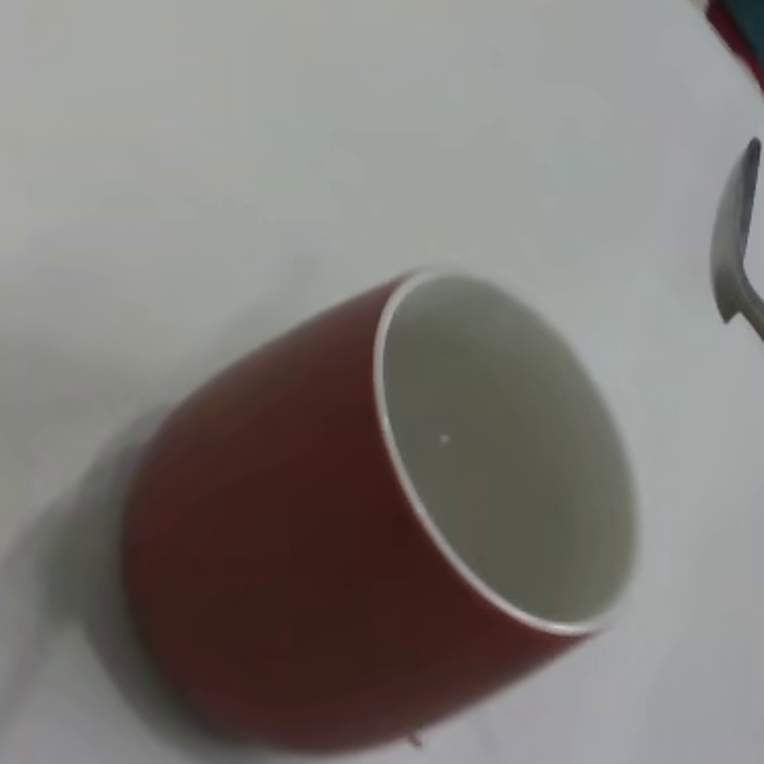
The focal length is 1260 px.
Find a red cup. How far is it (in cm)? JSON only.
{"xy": [377, 522], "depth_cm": 22.6}
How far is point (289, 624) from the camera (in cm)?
24.7
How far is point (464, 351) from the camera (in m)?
0.277
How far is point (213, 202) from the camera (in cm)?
35.3
